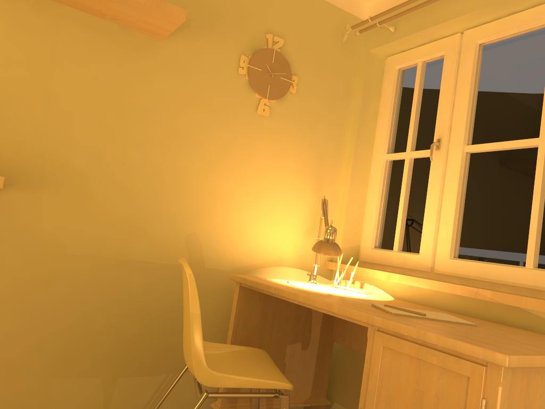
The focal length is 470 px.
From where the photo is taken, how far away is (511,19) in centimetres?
217

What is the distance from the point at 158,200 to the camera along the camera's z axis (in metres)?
2.18

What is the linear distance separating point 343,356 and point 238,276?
79 centimetres

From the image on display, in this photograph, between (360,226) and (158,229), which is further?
(360,226)

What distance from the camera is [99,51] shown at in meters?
2.03

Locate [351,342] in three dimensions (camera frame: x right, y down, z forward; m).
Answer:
(0.40, 0.70, 2.39)

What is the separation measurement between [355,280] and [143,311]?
102 cm

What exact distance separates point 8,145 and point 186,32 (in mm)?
943

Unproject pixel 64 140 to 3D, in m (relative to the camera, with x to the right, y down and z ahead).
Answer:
(-0.87, -0.27, 1.96)

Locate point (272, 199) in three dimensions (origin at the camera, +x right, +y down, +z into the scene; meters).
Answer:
(0.00, -0.02, 2.51)

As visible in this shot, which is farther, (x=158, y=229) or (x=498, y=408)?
(x=158, y=229)

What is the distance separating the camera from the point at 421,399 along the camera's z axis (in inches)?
50.5

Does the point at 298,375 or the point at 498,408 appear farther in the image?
the point at 298,375

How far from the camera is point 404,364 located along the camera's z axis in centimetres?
135

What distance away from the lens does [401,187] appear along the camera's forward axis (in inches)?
102

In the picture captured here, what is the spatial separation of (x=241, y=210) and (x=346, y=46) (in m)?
1.18

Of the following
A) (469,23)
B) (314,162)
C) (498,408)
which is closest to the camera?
(498,408)

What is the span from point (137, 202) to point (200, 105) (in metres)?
0.56

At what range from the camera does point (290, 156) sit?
8.43 feet

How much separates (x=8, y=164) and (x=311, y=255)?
1552 millimetres

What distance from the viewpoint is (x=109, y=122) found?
6.75 ft

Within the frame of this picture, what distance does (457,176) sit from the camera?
2.27m

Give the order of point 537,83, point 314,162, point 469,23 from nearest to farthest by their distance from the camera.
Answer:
point 537,83 → point 469,23 → point 314,162
